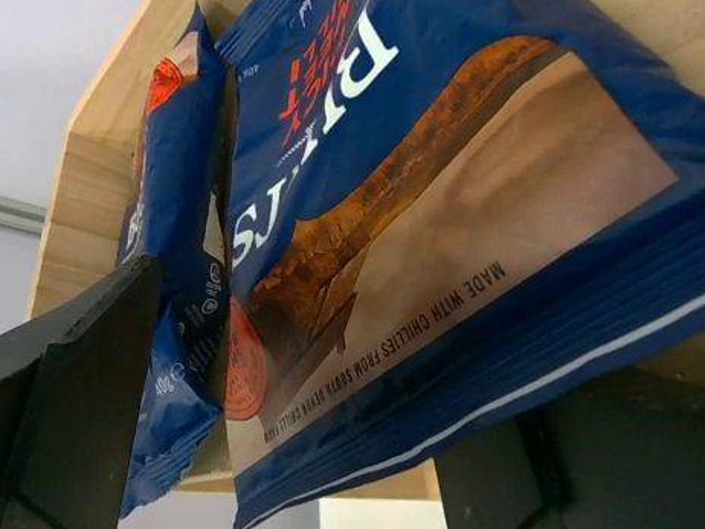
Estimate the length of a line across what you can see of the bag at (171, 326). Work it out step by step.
Real size ~ 16.6 cm
Endpoints: (170, 54), (173, 484)
Size in pixels = sqrt((173 - 170)**2 + (484 - 54)**2) = 430 px
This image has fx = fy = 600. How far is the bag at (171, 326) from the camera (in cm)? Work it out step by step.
Depth = focal length * real size / size in pixels = 600 * 16.6 / 430 = 23.2 cm
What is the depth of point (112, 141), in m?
0.351
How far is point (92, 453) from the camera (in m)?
0.101
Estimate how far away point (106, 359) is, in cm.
10.9
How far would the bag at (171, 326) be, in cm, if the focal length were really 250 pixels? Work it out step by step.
Depth = focal length * real size / size in pixels = 250 * 16.6 / 430 = 9.7 cm
